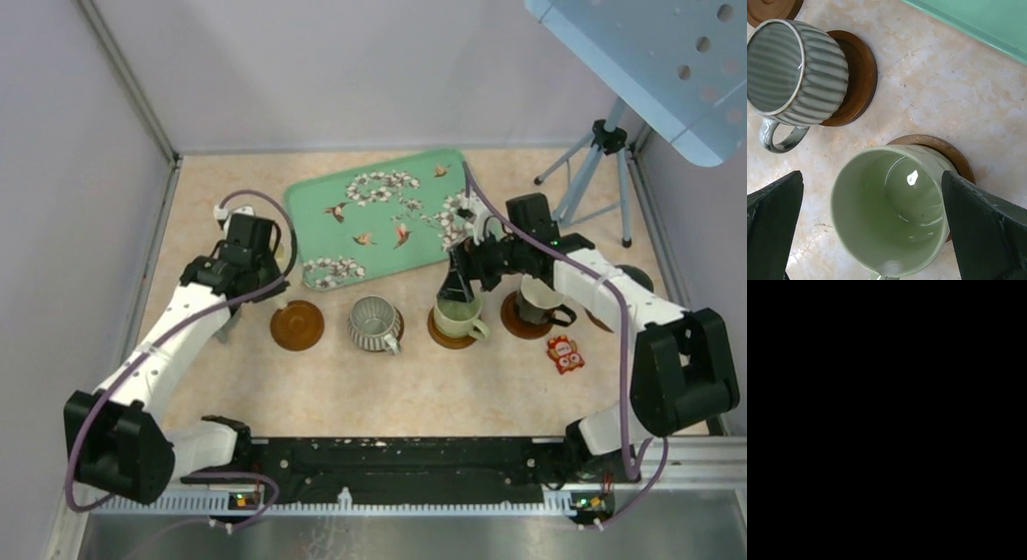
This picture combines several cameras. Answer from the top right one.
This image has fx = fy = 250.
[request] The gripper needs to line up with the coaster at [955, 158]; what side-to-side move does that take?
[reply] Probably 2.9 in to the right.
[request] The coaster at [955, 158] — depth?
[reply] Looks like 9.2 in.
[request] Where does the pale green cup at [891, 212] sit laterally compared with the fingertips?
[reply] Close to 0.6 in to the right.
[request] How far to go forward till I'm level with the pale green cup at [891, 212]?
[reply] About 1.0 in.
